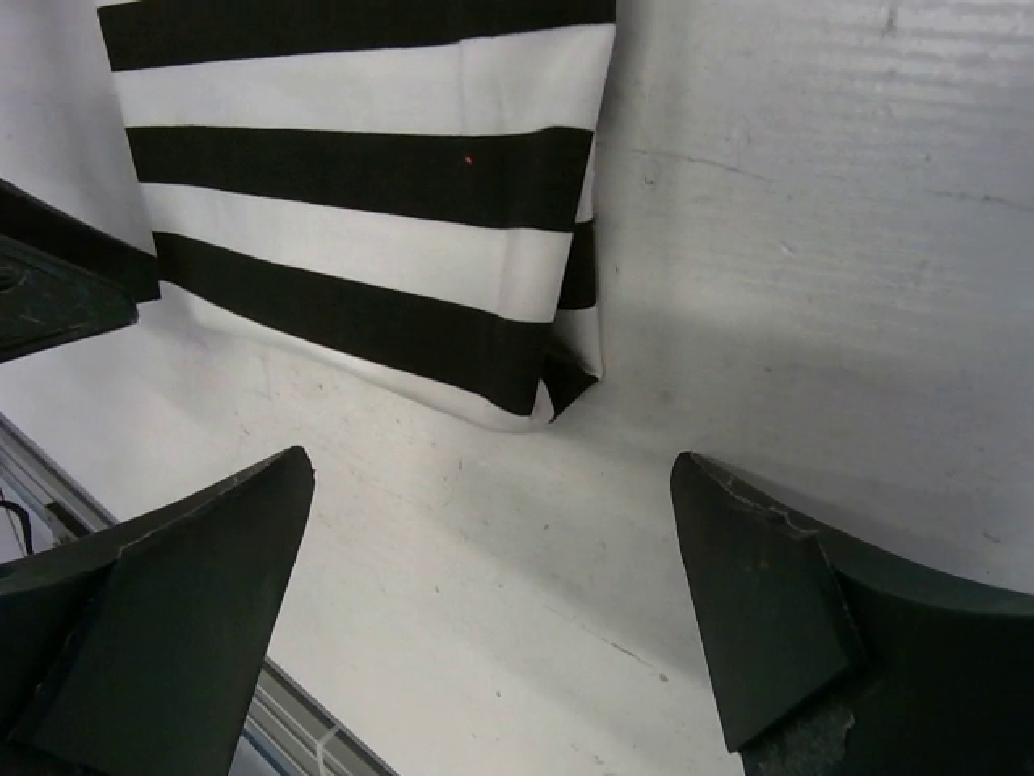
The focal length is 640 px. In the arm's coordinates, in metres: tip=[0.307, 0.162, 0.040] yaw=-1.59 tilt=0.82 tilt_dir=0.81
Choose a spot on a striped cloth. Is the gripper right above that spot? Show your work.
Striped cloth: pixel (364, 170)
Spot straight below the gripper: (558, 430)
Gap right in the image ≈ -0.063 m
Gap up in the image ≈ 0.065 m
Image right, in the arm's axes = (cos(yaw), sin(yaw)) = (cos(-1.59), sin(-1.59)) = (-0.019, -1.000)
Image up, in the arm's axes = (-sin(yaw), cos(yaw)) = (1.000, -0.019)
Move = gap right × image right + gap up × image up = -0.063 × (-0.019, -1.000) + 0.065 × (1.000, -0.019) = (0.066, 0.062) m
Target = tip + move = (0.307, 0.162) + (0.066, 0.062) = (0.373, 0.224) m
Length of the move = √(0.066² + 0.062²) = 0.091 m
Lined up (within 0.02 m)? 0.091 ≥ 0.02, so no
